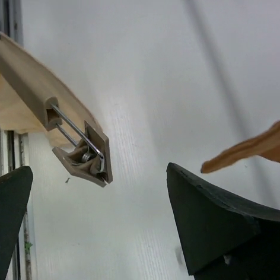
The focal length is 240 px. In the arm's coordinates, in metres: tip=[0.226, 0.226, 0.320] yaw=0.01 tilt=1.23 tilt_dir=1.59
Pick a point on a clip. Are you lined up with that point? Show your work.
Clip: pixel (90, 156)
Going straight down, the gripper lands at: (98, 169)
Offset right in the image: about -0.004 m
Offset up in the image: about 0.005 m
Image right, in the arm's axes = (cos(yaw), sin(yaw)) = (cos(0.01), sin(0.01)) = (1.000, 0.010)
Image up, in the arm's axes = (-sin(yaw), cos(yaw)) = (-0.010, 1.000)
Move = offset right * image right + offset up * image up = -0.004 * (1.000, 0.010) + 0.005 * (-0.010, 1.000) = (-0.004, 0.005) m
Goal = tip + move = (0.226, 0.226) + (-0.004, 0.005) = (0.222, 0.231) m
Distance to move = sqrt((-0.004)^2 + 0.005^2) = 0.006 m
Lined up (within 0.02 m)? 0.006 < 0.02, so yes
